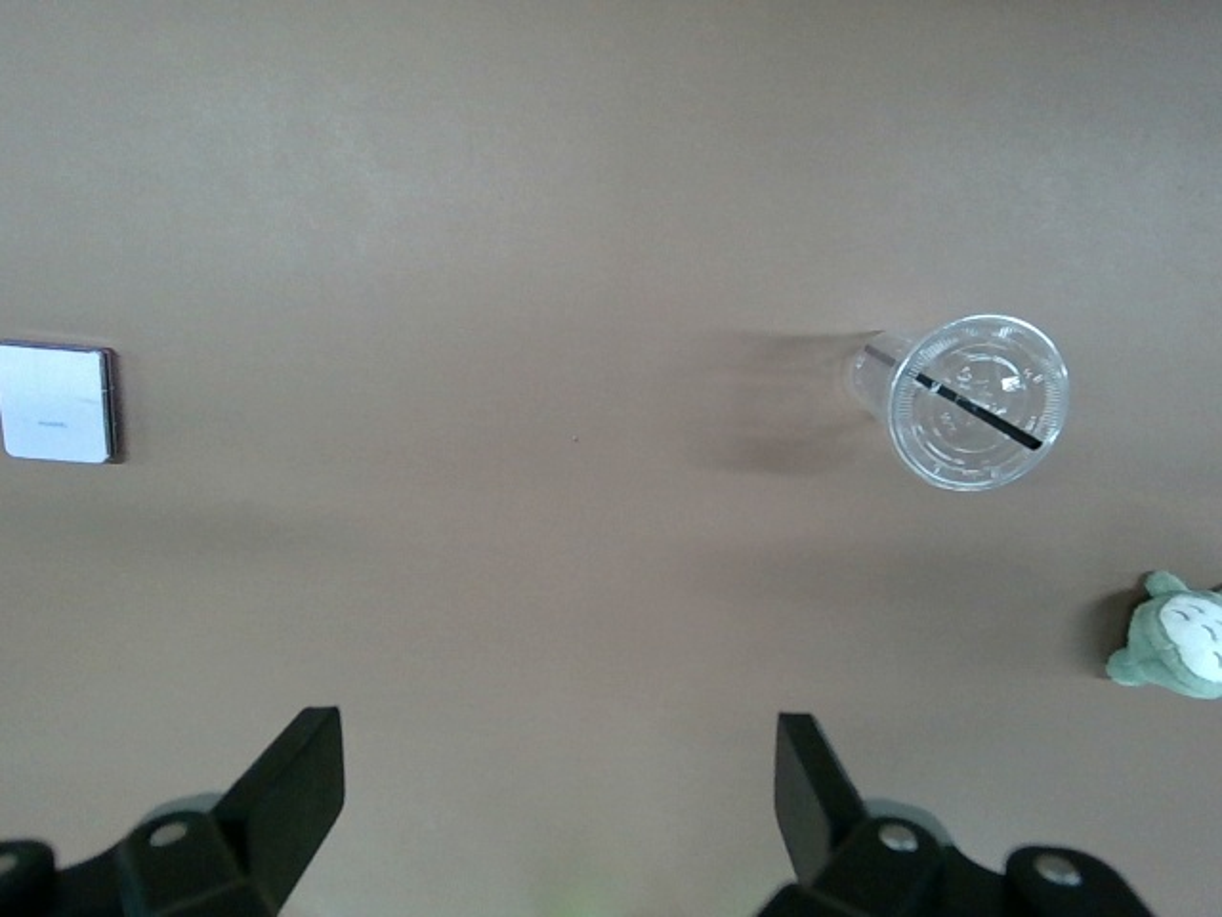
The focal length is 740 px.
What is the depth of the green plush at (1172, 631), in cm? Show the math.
True span ≈ 8.3 cm
Edge pixels: (1163, 686), (1182, 580)
Span in pixels = sqrt((1182 - 1163)^2 + (686 - 580)^2) = 108 px
Distance = focal length * true span / span in pixels = 740 * 8.3 / 108 = 56.9 cm
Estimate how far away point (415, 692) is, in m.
0.61
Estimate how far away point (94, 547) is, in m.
0.58
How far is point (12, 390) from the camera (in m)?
0.54
